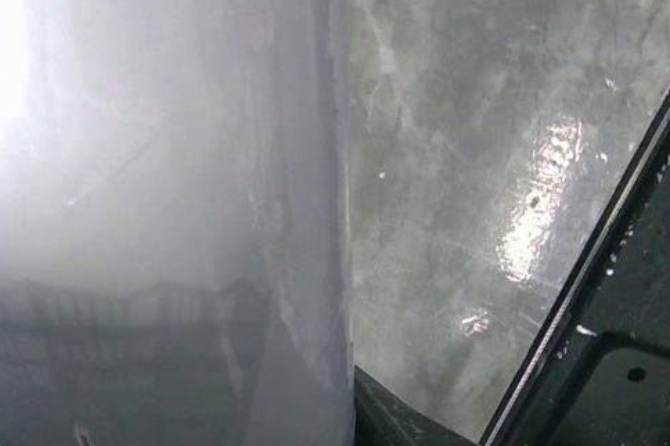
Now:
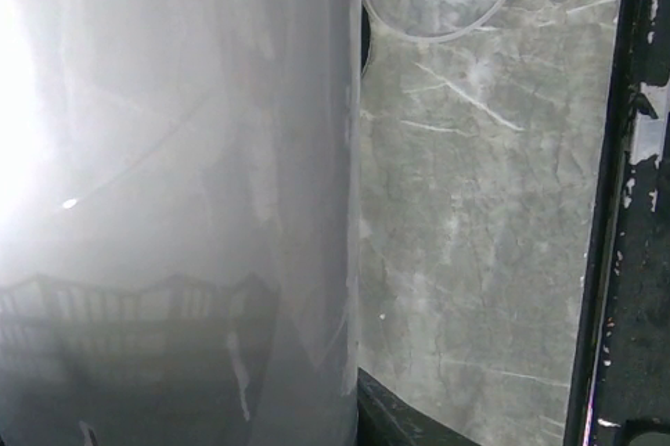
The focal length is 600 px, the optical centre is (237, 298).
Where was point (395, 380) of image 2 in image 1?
[376, 250]
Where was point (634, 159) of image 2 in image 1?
out of view
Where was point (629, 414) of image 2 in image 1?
[609, 326]
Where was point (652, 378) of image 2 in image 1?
[646, 295]
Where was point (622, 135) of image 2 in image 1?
out of view
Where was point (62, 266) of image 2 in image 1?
moved
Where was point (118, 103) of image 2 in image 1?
moved
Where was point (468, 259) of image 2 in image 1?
[502, 128]
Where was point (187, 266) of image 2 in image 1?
moved
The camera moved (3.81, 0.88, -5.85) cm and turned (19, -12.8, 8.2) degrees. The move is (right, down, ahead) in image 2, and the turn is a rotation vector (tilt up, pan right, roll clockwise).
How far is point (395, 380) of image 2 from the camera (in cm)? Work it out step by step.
Same point in image 1: (376, 250)
Lens distortion: small
Corrected for the turn = (376, 250) rotated by (-19, 12.8, -8.2) degrees = (540, 425)
Parallax in x = 540 − 395 = 145 px
Pixels from centre = 540 − 237 = 303 px
Depth = (focal length × move right − pixels from centre × move ahead) ÷ parallax = (600 × 3.81 − 303 × (-5.85)) ÷ 145 = (2286 − (-1772.55)) ÷ 145 = 4058.55 ÷ 145 = 28.0 cm
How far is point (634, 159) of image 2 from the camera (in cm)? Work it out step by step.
Same point in image 1: out of view, so can't triangulate
Depth by eye ≈ 23.1 cm
